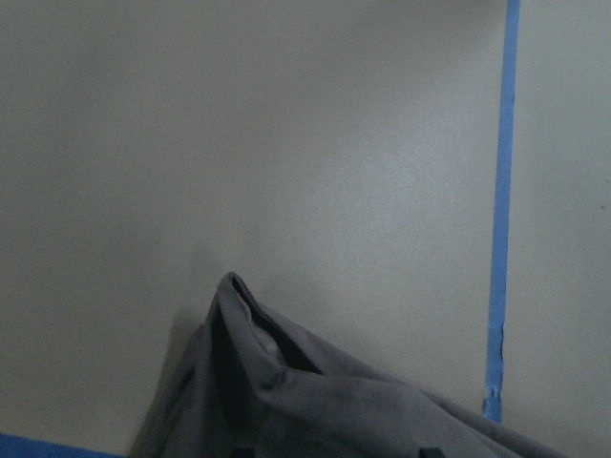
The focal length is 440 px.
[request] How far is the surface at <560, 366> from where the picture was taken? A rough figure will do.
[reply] Depth: 24 cm.
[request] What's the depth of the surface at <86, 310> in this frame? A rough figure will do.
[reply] That's 18 cm.
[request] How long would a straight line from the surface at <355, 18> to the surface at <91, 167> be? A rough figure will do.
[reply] Just about 18 cm.
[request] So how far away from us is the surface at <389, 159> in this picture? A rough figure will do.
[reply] 25 cm.
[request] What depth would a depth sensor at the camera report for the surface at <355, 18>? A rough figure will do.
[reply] Close to 27 cm.
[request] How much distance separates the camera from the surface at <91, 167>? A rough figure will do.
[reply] It's roughly 20 cm from the lens.
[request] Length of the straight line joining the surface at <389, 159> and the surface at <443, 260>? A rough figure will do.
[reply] Somewhere around 6 cm.
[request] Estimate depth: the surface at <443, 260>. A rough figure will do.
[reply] I'd estimate 24 cm.
